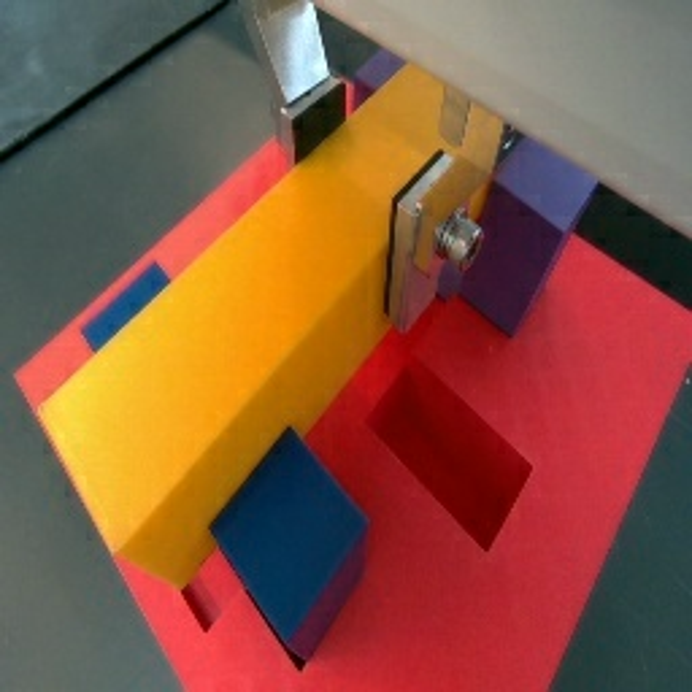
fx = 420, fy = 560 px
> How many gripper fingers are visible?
two
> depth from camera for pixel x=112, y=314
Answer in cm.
Depth: 13.9 cm.
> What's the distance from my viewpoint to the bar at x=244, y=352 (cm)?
I'd say 10.3 cm.
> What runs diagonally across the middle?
a long yellow bar
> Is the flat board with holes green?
No, the flat board with holes is red.
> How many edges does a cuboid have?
twelve edges
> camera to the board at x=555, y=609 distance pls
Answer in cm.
Approximately 14.7 cm.
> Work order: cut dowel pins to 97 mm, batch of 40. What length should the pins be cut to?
97 mm
